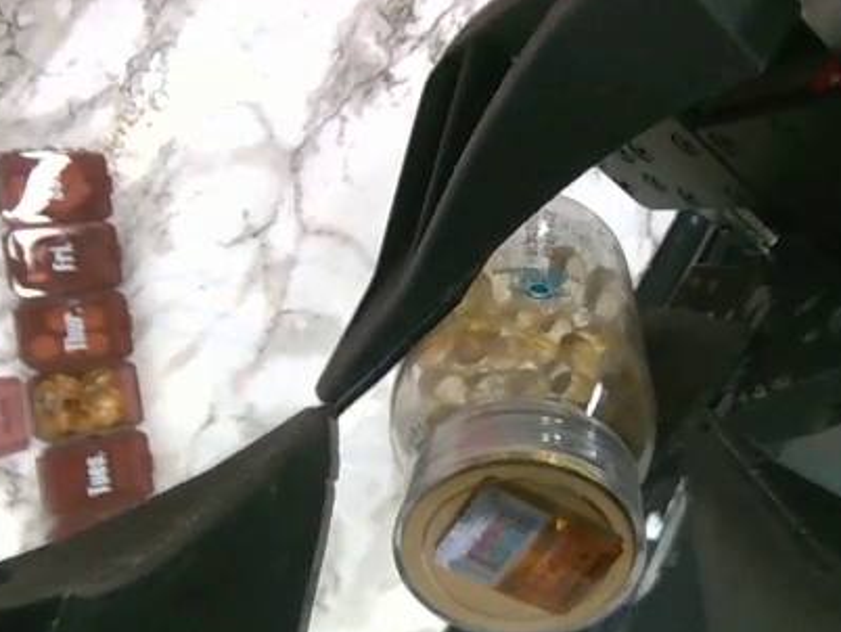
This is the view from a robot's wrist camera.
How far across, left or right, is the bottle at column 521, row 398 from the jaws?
Looks like 0.003 m right.
